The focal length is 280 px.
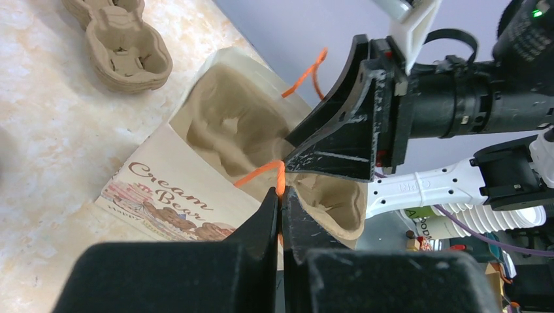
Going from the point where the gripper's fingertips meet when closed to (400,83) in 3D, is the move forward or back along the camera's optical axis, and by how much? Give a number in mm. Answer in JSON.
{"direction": "forward", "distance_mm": 28}

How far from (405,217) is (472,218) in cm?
31.5

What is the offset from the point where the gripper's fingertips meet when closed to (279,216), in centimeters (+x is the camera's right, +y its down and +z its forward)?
(-0.1, 0.3, -4.4)

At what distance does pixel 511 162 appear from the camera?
405mm

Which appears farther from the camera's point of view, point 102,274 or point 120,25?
point 120,25

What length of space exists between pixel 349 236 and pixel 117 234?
0.32 meters

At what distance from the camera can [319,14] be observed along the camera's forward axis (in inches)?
25.35

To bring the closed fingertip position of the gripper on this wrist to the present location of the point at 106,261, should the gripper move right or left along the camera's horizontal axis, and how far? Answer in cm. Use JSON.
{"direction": "left", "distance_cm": 2.0}

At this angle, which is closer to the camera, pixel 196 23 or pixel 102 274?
pixel 102 274

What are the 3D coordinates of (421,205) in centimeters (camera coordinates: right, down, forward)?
(22.6, 8.0, 45.4)

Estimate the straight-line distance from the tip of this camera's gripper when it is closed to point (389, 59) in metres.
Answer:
0.13

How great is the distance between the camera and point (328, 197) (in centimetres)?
31.0

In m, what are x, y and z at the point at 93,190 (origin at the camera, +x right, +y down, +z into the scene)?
(-0.259, 0.047, 0.385)

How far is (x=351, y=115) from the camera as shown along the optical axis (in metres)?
0.20

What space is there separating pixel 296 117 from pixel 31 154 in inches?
13.39

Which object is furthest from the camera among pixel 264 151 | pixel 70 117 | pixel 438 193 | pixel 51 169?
pixel 438 193

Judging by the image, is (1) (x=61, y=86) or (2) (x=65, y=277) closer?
(2) (x=65, y=277)

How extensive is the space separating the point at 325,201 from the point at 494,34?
19.61 inches

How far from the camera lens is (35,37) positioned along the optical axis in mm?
400

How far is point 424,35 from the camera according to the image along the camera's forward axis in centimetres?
17.6

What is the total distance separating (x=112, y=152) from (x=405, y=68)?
40.7cm

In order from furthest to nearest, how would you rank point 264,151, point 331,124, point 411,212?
point 411,212
point 264,151
point 331,124

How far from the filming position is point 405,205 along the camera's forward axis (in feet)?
1.51

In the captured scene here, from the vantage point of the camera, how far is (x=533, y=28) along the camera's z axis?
0.15m

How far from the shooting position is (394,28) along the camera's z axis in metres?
0.19

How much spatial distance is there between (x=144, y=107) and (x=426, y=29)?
0.43 m

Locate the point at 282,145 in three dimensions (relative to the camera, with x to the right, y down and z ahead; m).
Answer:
(0.001, -0.012, 0.285)
